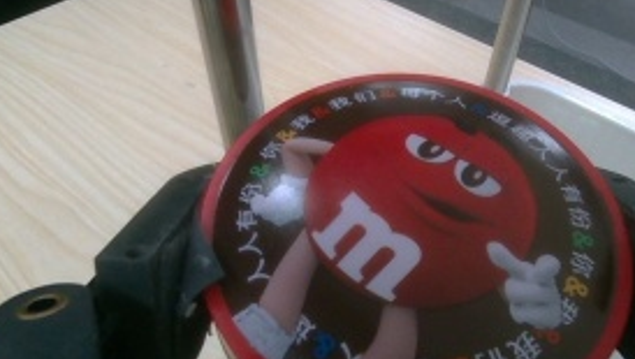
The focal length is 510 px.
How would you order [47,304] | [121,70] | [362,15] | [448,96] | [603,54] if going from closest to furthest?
1. [47,304]
2. [448,96]
3. [121,70]
4. [362,15]
5. [603,54]

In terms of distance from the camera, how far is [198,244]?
0.077 meters

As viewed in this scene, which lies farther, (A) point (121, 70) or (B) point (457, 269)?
(A) point (121, 70)

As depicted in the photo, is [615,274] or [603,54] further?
[603,54]

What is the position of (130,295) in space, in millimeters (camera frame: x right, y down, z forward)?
(-24, 15, 67)

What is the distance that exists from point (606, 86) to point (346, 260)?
166.3 cm

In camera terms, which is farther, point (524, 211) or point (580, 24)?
point (580, 24)

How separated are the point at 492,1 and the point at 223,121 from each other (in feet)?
5.943

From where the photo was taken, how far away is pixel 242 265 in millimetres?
74

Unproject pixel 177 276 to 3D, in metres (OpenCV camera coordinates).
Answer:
(-0.020, 0.014, 0.073)

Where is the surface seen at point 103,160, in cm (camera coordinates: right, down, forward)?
(-14.2, -1.3, 34.3)

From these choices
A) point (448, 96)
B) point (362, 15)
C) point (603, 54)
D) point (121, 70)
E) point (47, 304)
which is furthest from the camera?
point (603, 54)

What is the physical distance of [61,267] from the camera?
0.291 metres

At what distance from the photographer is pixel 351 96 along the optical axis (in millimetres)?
93

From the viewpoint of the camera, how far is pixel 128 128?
0.364 meters

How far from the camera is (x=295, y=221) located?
78 millimetres

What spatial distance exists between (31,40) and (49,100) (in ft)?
0.289

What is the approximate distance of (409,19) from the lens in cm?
46.0

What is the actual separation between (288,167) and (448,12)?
173.6 cm

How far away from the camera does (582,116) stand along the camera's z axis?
26.9 cm

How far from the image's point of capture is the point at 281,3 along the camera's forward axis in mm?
478

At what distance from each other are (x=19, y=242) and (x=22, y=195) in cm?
3.7

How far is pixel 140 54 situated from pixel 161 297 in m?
0.394
